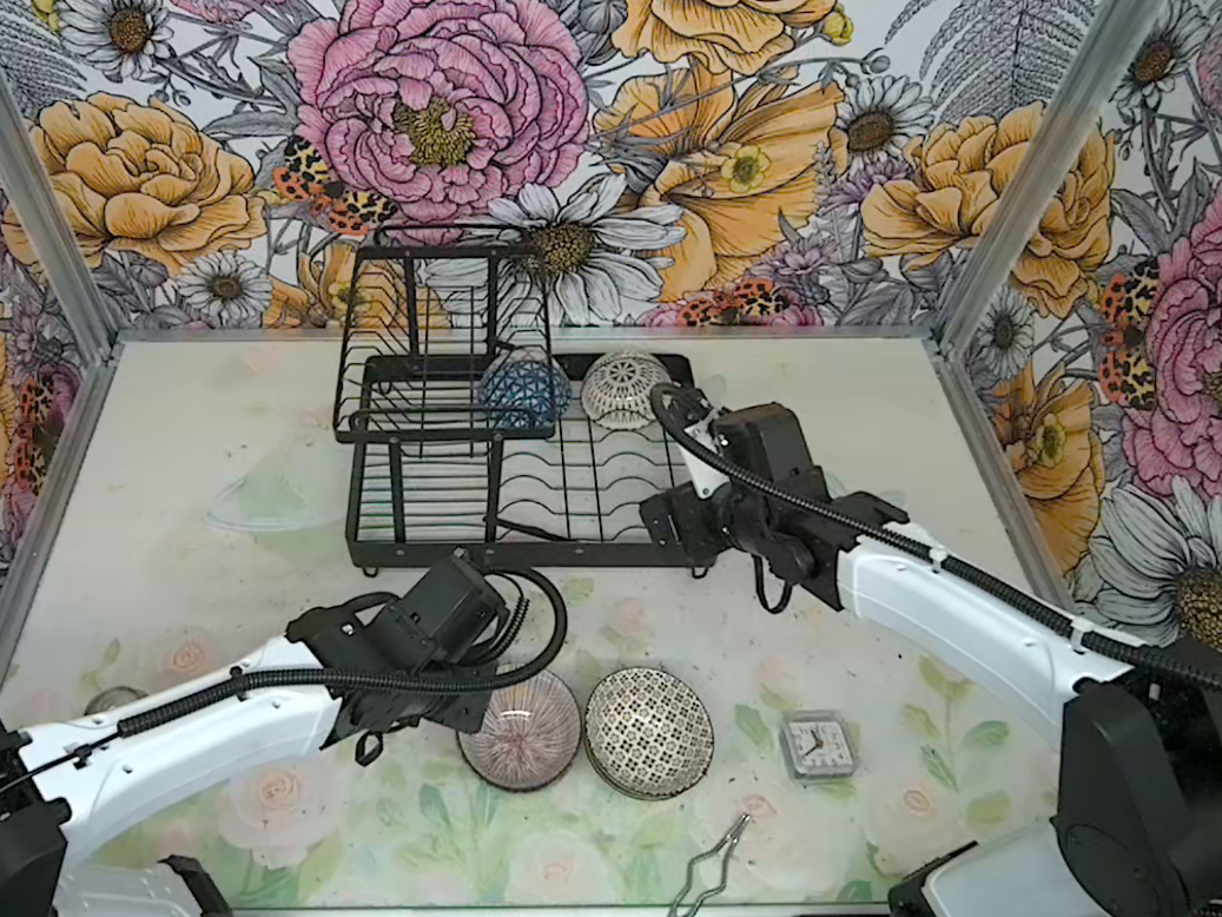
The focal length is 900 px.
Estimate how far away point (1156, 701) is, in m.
0.49
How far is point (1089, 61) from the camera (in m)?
0.96
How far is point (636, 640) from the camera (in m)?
0.96
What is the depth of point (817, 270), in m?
1.21
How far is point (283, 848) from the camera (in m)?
0.82
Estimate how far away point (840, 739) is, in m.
0.86
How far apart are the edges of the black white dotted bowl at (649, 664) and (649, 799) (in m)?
0.12
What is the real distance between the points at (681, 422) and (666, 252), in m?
0.44
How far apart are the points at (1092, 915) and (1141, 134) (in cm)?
78.1
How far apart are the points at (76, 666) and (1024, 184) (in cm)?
120.8
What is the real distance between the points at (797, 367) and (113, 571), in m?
0.90
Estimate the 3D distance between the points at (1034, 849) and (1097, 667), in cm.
14.7
